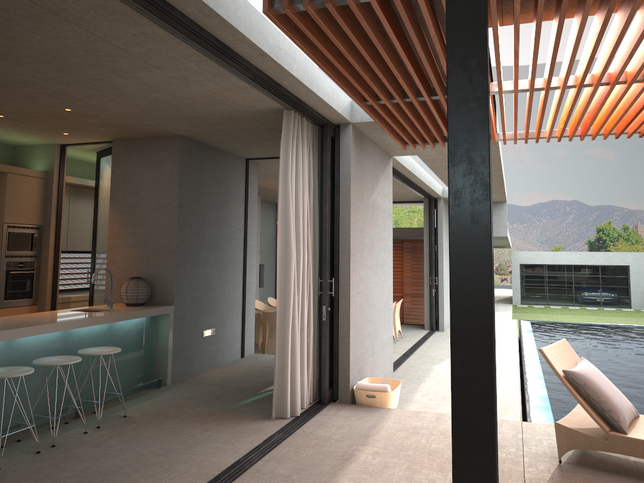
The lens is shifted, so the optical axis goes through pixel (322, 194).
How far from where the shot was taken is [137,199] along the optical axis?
687 cm

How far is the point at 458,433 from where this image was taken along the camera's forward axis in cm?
160

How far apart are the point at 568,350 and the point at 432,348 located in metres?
6.51

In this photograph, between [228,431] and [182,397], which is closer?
[228,431]

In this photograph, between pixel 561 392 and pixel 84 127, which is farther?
pixel 561 392

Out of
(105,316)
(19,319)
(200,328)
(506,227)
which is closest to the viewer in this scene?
(19,319)

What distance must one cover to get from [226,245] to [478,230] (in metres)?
6.43

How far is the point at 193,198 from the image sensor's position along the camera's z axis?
23.0 feet

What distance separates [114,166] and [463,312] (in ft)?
20.5

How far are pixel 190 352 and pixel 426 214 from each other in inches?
329

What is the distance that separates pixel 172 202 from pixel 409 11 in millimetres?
4502

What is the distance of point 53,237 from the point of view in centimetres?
730

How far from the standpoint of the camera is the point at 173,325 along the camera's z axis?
6.53m

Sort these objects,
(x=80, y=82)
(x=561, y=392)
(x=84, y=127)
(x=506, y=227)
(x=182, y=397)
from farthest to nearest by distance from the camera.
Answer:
(x=506, y=227)
(x=561, y=392)
(x=84, y=127)
(x=182, y=397)
(x=80, y=82)

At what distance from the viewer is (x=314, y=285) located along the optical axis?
5.90 meters

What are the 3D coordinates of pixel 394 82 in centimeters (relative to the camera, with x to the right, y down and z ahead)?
(55, -86, 423)

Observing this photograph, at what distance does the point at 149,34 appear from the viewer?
3.67m

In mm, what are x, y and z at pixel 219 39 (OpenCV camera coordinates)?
(-691, -1045, 3734)

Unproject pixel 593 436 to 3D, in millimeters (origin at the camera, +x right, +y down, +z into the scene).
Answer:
(1974, 1760, 4044)

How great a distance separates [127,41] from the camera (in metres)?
3.79

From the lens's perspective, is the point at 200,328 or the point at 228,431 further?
the point at 200,328

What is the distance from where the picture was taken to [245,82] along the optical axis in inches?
184

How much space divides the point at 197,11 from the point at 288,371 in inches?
132
